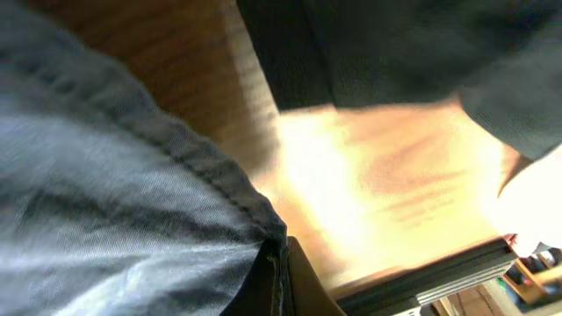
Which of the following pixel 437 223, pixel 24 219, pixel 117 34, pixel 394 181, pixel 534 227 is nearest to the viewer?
pixel 117 34

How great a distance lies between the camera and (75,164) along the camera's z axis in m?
0.091

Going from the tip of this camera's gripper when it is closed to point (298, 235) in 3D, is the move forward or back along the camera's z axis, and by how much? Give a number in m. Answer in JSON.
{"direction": "forward", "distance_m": 0.068}

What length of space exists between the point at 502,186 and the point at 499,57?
0.443 ft

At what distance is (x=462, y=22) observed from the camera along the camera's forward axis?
0.080 meters

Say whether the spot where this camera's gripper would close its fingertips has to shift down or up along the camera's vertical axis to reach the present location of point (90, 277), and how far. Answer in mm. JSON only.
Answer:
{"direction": "down", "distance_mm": 22}

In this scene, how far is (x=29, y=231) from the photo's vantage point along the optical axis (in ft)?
0.344

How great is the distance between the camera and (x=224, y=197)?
0.109m

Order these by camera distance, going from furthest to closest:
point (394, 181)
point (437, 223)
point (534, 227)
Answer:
1. point (534, 227)
2. point (437, 223)
3. point (394, 181)

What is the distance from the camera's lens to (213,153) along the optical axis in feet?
0.326

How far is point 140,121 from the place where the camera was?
0.085 metres

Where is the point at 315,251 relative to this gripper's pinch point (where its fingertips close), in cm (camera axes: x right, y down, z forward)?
(2.4, 2.6, 8.9)

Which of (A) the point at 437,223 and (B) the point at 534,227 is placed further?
(B) the point at 534,227

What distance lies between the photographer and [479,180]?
17.1 cm

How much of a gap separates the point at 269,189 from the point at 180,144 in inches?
1.83

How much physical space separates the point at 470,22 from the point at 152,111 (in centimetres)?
9.5

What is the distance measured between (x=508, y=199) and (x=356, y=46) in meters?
0.198

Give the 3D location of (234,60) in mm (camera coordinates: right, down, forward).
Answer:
(-12, -27, 81)

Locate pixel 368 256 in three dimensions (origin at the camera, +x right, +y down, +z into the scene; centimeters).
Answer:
(6.8, 7.5, 21.4)

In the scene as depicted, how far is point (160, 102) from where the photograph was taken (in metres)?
0.084

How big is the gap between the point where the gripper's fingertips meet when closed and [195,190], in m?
0.039

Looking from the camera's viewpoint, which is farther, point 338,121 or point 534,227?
point 534,227

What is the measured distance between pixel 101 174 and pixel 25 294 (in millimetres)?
89

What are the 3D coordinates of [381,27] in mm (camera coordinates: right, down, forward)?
(27, -34, 75)

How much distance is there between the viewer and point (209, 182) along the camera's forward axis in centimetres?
10.4

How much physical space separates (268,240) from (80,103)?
0.224ft
